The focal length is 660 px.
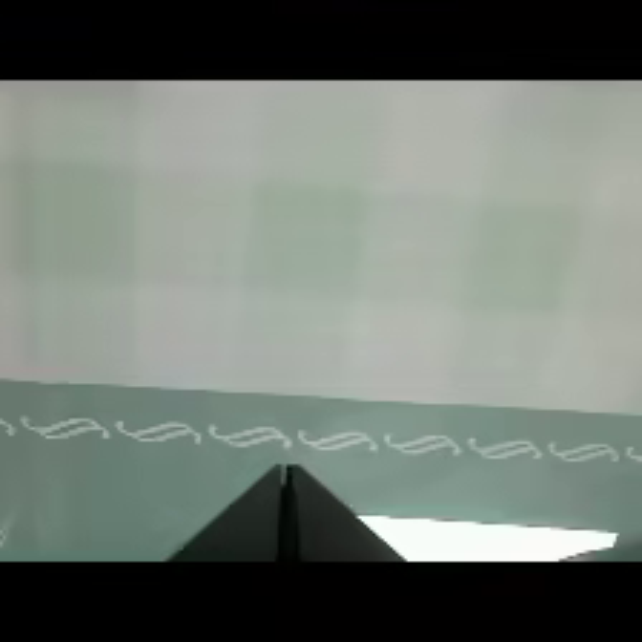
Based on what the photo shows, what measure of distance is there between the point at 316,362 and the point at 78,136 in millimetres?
123

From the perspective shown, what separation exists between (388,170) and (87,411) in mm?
151

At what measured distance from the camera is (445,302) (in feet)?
0.87

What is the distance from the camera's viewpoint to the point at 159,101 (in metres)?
0.22

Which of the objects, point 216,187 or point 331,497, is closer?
point 331,497

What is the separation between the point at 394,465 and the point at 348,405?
0.04 m

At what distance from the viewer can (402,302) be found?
26.4 cm

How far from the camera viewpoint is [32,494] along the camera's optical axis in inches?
10.97

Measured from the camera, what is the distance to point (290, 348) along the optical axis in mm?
266

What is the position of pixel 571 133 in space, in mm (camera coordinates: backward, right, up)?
(-245, 109, 83)

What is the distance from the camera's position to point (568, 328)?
277 mm

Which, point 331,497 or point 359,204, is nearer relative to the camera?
point 331,497

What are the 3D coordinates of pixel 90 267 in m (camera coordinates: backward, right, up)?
(-0.244, -0.070, 0.033)

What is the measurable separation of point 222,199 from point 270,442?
0.10m

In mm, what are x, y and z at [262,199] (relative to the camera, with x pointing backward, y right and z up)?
(-241, -6, 58)

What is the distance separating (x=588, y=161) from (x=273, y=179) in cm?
12.0

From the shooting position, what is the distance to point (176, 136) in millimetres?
229

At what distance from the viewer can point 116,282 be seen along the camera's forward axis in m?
0.25

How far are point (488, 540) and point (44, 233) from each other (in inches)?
9.48

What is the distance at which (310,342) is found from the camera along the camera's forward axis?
26.6 cm

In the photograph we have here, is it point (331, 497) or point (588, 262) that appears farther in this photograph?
point (588, 262)
